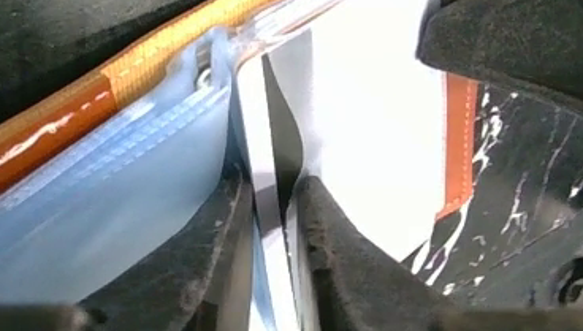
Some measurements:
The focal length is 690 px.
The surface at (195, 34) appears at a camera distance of 120 mm.
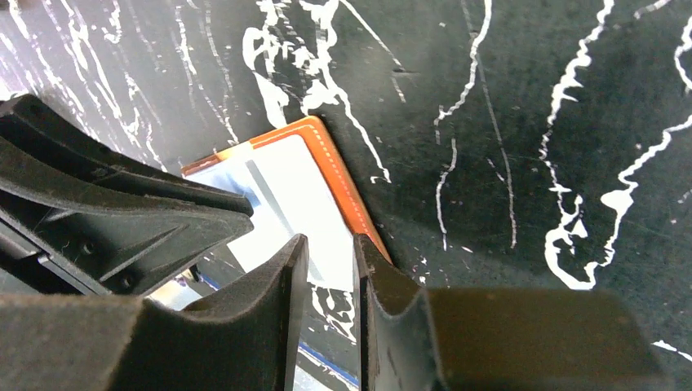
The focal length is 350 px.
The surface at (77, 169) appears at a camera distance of 174 mm.
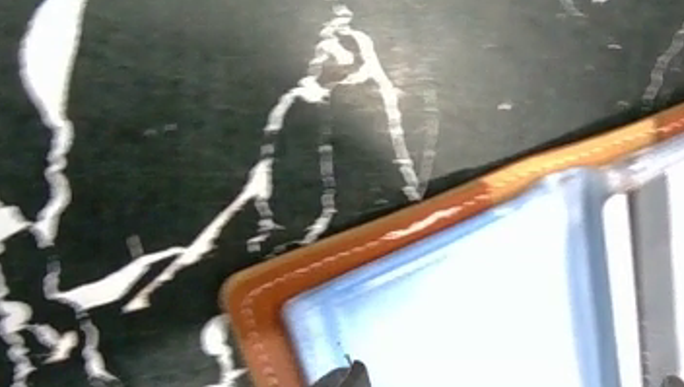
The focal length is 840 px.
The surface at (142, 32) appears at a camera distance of 146 mm.
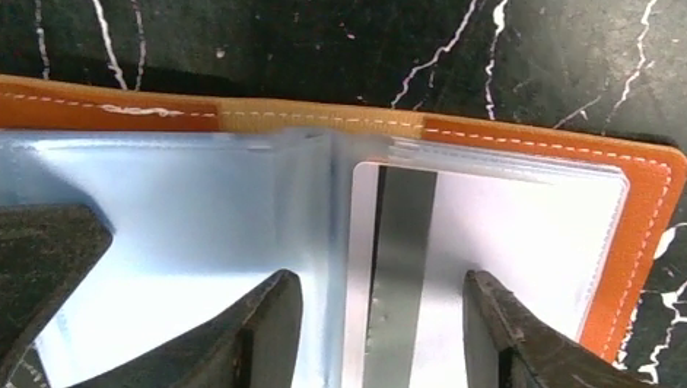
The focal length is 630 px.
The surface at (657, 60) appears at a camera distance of 121 mm.
